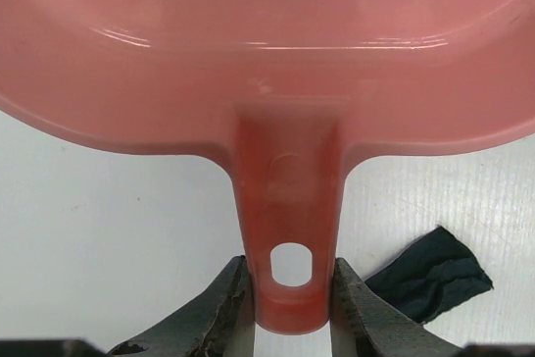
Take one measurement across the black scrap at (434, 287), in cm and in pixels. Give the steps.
True size ≈ 4.9 cm
Edge pixels: (404, 250), (451, 308)
Apparent size = √((451 - 404)² + (308 - 250)²) = 75 px
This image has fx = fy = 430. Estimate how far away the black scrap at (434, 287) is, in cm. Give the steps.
Depth = focal length × true size / apparent size = 430 × 4.9 / 75 = 28.1 cm
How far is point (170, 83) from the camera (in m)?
0.10
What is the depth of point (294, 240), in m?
0.11
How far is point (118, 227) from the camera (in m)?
0.33
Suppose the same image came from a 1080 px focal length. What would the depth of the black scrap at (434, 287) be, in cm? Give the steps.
Depth = focal length × true size / apparent size = 1080 × 4.9 / 75 = 70.6 cm
